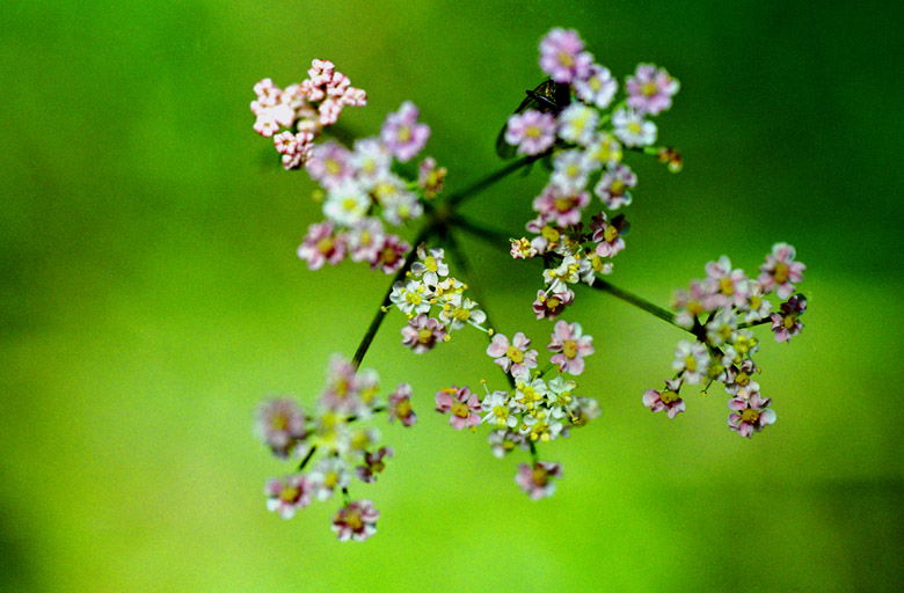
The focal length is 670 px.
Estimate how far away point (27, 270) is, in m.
0.068
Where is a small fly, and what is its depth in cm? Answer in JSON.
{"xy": [539, 102], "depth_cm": 4.8}
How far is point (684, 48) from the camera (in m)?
0.068
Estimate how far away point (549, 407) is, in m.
0.049
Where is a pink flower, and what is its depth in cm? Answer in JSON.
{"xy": [405, 132], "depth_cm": 4.0}
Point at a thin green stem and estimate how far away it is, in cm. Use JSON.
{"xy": [597, 284], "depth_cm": 5.0}
